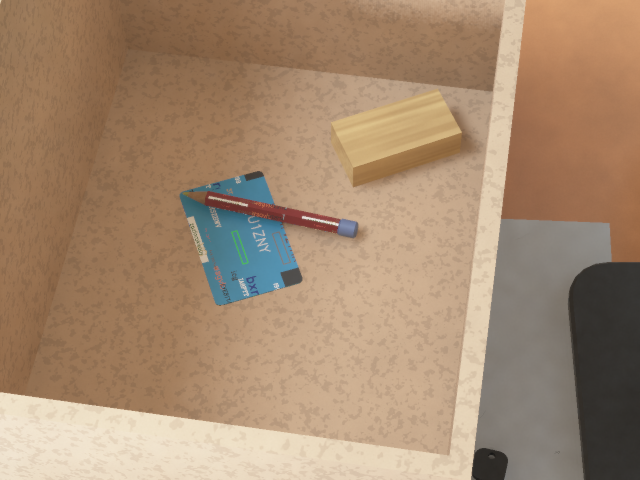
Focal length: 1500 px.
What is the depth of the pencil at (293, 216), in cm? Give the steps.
Physical span ≈ 11.0 cm
Edge pixels: (183, 194), (357, 230)
Span in the image = √((357 − 183)² + (230 − 194)²) = 178 px
Distance from the camera = focal length × physical span / span in the image = 1500 × 11.0 / 178 = 92.7 cm
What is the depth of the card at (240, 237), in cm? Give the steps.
Physical span ≈ 5.3 cm
Edge pixels: (198, 251), (281, 224)
Span in the image = √((281 − 198)² + (251 − 224)²) = 87 px
Distance from the camera = focal length × physical span / span in the image = 1500 × 5.3 / 87 = 91.4 cm
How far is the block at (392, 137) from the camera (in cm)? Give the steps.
Physical span ≈ 7.5 cm
Edge pixels: (338, 156), (453, 118)
Span in the image = √((453 − 338)² + (156 − 118)²) = 121 px
Distance from the camera = focal length × physical span / span in the image = 1500 × 7.5 / 121 = 93.0 cm
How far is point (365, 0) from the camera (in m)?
0.917
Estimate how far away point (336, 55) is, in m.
0.965
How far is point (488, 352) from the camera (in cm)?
86.9
